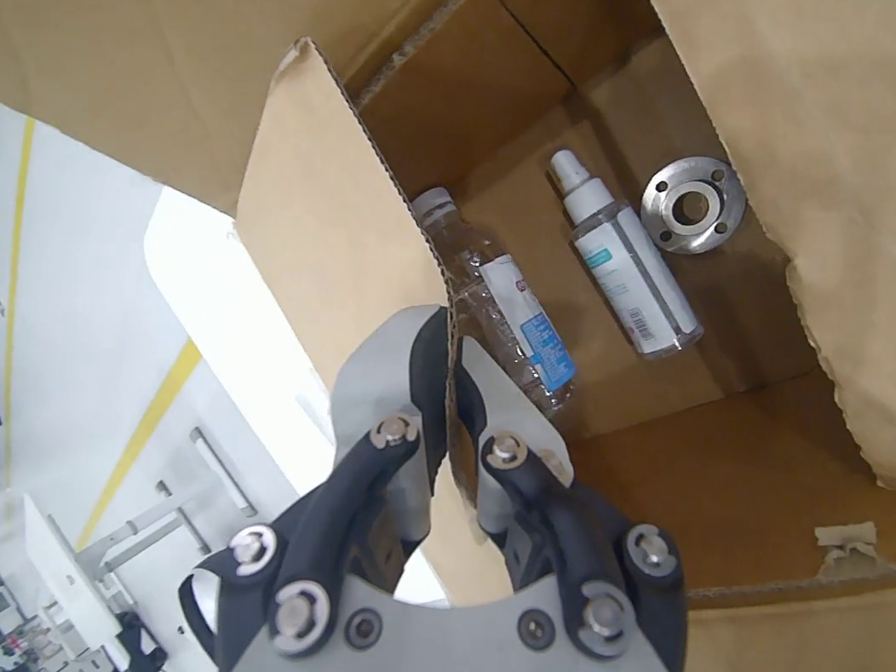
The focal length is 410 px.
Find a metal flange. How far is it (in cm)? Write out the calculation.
Position in the image: (692, 205)
Endpoints: (669, 164), (717, 248)
Size in pixels = √((717 - 669)² + (248 - 164)²) = 97 px
True size ≈ 5.6 cm
Distance from the camera = focal length × true size / size in pixels = 410 × 5.6 / 97 = 23.7 cm
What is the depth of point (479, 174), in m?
0.29
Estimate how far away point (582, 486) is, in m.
0.09
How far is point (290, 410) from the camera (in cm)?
49.3
